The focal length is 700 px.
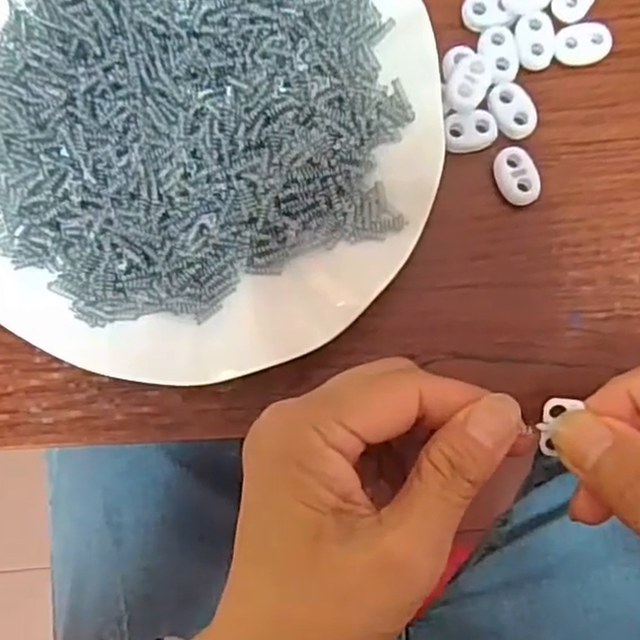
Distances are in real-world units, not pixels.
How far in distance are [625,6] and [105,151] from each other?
0.697 ft

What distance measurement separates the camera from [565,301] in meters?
0.271

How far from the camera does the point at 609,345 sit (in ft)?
0.870

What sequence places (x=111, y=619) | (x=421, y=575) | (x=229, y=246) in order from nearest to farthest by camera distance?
1. (x=421, y=575)
2. (x=229, y=246)
3. (x=111, y=619)

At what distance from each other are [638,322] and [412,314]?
0.088m

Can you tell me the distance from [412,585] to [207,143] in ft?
0.573

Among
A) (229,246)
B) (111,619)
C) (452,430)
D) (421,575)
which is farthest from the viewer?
(111,619)

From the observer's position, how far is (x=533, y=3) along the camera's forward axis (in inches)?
11.20

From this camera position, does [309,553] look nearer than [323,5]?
Yes

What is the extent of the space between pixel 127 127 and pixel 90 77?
0.88 inches

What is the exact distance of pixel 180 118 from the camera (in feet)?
0.893

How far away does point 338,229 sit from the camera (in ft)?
0.860

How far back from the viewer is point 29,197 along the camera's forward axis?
0.873 ft

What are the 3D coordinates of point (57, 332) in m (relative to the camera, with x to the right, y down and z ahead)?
(-0.092, 0.006, 0.252)

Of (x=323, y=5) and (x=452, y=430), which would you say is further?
(x=323, y=5)

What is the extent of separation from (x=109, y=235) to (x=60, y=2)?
86mm

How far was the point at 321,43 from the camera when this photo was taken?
0.272m

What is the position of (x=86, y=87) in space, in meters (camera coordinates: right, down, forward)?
(-0.085, -0.083, 0.273)

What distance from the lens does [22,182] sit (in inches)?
10.52

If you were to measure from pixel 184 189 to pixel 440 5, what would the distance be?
131 mm

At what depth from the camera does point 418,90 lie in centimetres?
26.7

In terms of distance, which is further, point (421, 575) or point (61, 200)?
point (61, 200)

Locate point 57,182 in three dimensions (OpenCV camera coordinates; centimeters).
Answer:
(-9.5, -4.8, 26.7)
